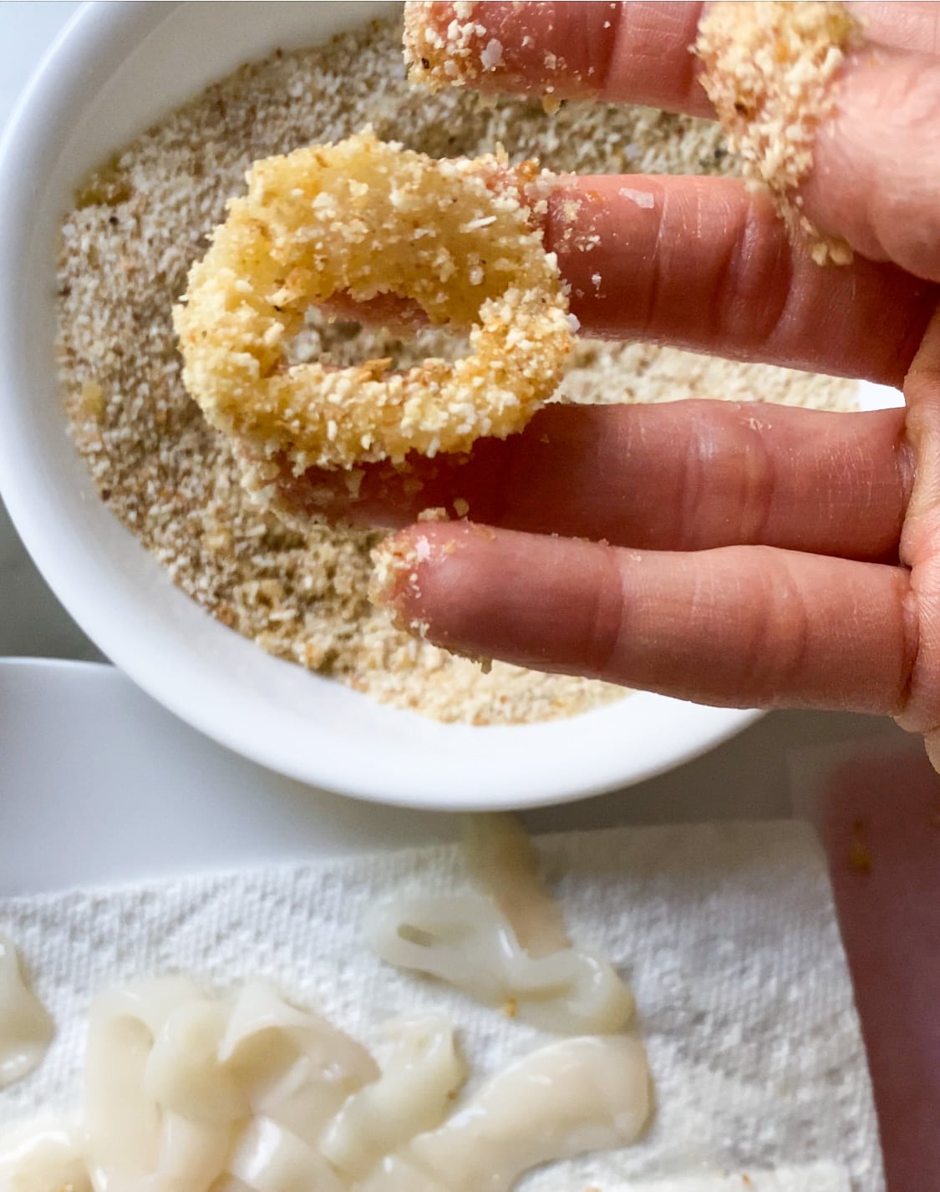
**point column 713, row 938 further from lens than the raw squid ring seen at column 371, row 257**
Yes

**distance from point column 918, row 253 to the raw squid ring seen at column 371, row 257? Measure in centimeters. Just the number.**
5.9

**What depth would a depth sensor at the camera report for point column 454, row 730? Measure in centimeters. Just the number.**
23.2

**Find the distance between point column 918, row 253 and the camera. Measure in centimeters. Just the number.**
18.4

**What's the distance to point column 49, row 254 from the camera position? Measure in centimeters. Just the number.**
22.5

**Measure how far point column 713, row 938 and point column 454, row 730 are from each other. Measure in centimeters. Just the number.**
4.9

